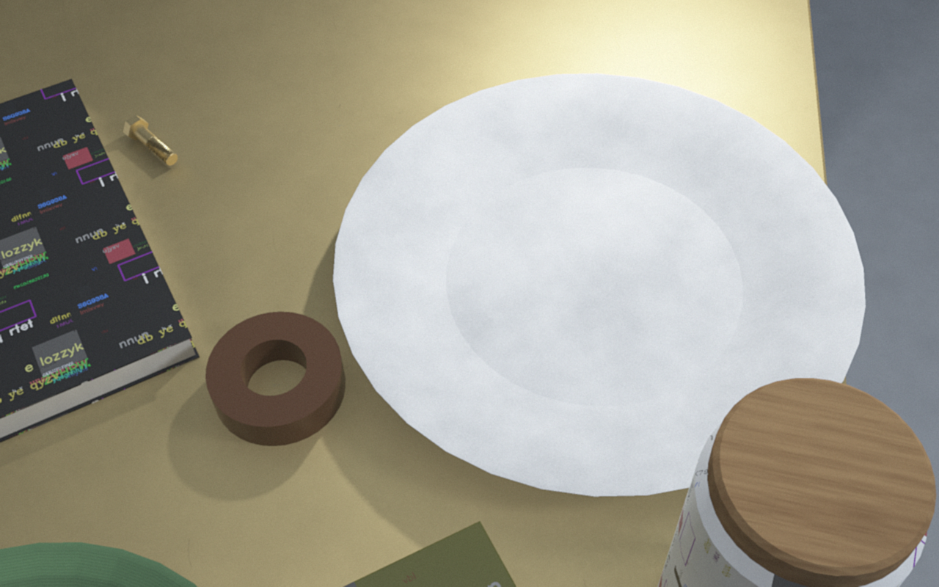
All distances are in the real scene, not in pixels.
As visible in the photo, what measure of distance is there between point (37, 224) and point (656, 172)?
1.110 feet

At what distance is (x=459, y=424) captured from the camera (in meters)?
0.523

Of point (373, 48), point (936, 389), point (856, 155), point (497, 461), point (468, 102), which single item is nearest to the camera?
point (497, 461)

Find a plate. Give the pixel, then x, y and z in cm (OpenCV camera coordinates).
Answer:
[592,278], at (6.5, -0.8, 58.9)

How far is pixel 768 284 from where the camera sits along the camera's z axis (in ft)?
1.903

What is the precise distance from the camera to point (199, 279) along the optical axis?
0.597 meters

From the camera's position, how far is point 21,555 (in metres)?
0.483

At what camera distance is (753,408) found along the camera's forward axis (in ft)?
1.214

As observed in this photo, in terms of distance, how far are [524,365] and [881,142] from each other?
1330 millimetres

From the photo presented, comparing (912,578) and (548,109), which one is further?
(912,578)

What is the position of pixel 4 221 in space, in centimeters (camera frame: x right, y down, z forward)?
(-24.8, -3.8, 59.8)

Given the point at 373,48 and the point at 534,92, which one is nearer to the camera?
the point at 534,92

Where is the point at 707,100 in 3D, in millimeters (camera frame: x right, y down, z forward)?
(136, -110, 638)

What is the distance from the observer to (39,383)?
538 mm

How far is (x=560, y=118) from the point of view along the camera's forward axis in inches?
25.35

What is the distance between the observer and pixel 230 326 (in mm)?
579

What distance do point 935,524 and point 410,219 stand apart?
1.002 metres

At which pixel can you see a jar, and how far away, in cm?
(805,494), 35.2 cm

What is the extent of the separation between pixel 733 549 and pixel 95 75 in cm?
50.7
